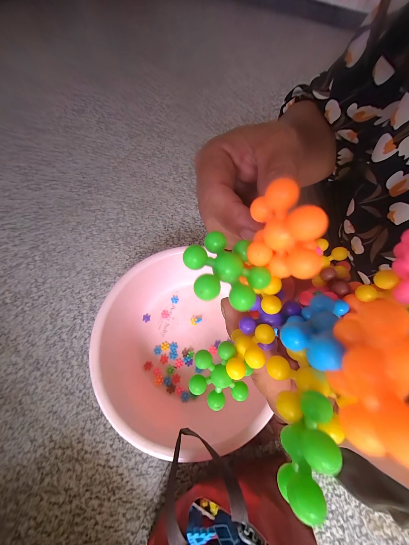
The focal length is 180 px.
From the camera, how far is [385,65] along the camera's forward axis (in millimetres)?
154

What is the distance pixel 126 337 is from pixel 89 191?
2.298 feet

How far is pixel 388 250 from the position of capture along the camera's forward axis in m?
0.19

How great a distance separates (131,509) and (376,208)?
83.0 cm

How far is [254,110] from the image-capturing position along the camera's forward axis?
3.450 feet

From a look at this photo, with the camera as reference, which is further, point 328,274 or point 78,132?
point 78,132

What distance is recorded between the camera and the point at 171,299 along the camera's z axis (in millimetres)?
664

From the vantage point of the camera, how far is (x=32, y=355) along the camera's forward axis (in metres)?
0.60

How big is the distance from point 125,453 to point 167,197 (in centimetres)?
91.0

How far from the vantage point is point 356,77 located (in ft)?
0.58

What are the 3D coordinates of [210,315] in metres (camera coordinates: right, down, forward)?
(0.022, 0.154, 0.660)

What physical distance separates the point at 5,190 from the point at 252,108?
1.34 m

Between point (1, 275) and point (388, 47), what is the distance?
1.07 metres

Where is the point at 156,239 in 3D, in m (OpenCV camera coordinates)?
(-0.198, -0.138, 0.763)

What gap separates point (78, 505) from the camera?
1.577ft

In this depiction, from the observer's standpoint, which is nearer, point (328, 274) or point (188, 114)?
point (328, 274)

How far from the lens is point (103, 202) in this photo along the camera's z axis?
83.1 cm

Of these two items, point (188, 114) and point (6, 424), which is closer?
point (6, 424)

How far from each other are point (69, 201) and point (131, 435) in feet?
3.01

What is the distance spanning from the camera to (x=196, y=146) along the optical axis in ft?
3.22

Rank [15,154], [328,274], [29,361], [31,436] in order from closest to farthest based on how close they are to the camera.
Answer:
[328,274]
[31,436]
[29,361]
[15,154]

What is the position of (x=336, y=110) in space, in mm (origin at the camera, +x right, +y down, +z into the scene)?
(140, -172, 196)

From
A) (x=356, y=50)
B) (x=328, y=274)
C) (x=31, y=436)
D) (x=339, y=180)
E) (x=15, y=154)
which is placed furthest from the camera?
(x=15, y=154)
